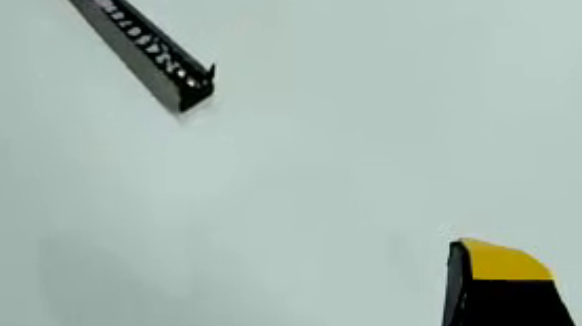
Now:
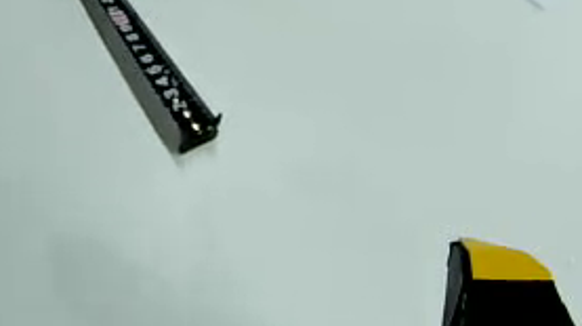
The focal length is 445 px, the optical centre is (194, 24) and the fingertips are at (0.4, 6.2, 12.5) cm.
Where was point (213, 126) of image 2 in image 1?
[208, 80]
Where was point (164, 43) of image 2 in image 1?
[148, 16]
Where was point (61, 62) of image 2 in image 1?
[52, 48]
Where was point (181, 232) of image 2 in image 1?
[183, 197]
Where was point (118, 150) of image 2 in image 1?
[114, 122]
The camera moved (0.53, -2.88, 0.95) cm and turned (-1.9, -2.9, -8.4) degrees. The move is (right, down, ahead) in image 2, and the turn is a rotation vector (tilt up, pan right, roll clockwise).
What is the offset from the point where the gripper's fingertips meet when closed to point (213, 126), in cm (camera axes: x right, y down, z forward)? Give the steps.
In image 1: (208, 80)
Lens distortion: small
With the camera's turn undone = (208, 80) rotated by (1.9, 2.9, 8.4) degrees = (223, 68)
Disparity in y = 68 − 126 = -58 px
Pixels from centre = 68 − 24 = 44 px
Depth = (focal length × move down − pixels from centre × move ahead) / disparity = (445 × (-2.88) − 44 × 0.95) / (-58) = (-1281.6 − 41.8) / (-58) = -1323.4 / (-58) = 22.8 cm
Right of the camera = (x − centre x) × depth / focal length = (213 − 194) × 22.8 / 445 = 1.0 cm
Down from the camera = (y − centre y) × depth / focal length = (126 − 24) × 22.8 / 445 = 5.2 cm
Offset = (right, down, depth) − fingertips = (1.0, 5.2, 22.8) − (0.4, 6.2, 12.5) = (0.6, -1.0, 10.3) cm
Between the fingers? no
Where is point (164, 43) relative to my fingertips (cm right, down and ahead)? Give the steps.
In image 1: (148, 16)
Lens distortion: small
With the camera's turn undone = (148, 16) rotated by (1.9, 2.9, 8.4) degrees = (173, -4)
Disparity in y = -4 − 43 = -47 px
Pixels from centre = -4 − 24 = -28 px
Depth = (focal length × move down − pixels from centre × move ahead) / disparity = (445 × (-2.88) − (-28) × 0.95) / (-47) = (-1281.6 − (-26.6)) / (-47) = -1255 / (-47) = 26.7 cm
Right of the camera = (x − centre x) × depth / focal length = (164 − 194) × 26.7 / 445 = -1.8 cm
Down from the camera = (y − centre y) × depth / focal length = (43 − 24) × 26.7 / 445 = 1.1 cm
Offset = (right, down, depth) − fingertips = (-1.8, 1.1, 26.7) − (0.4, 6.2, 12.5) = (-2.2, -5.1, 14.2) cm
Between the fingers? no
